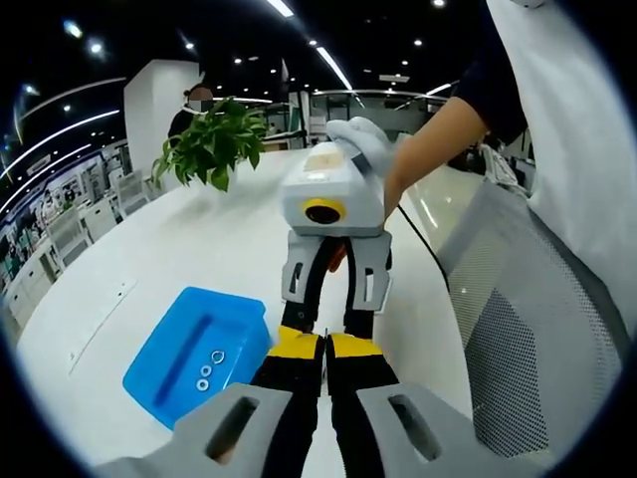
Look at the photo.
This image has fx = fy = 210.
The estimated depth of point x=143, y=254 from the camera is 39.6 cm.
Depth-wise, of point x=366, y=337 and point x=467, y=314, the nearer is point x=366, y=337.
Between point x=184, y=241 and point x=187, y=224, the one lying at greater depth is point x=187, y=224.
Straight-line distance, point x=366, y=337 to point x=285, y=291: 7.8 cm.
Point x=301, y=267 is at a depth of 17.7 cm.
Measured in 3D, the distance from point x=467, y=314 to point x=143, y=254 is 71.0 cm.
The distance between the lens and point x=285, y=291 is 17.4 cm.
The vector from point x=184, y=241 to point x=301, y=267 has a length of 41.8 cm.
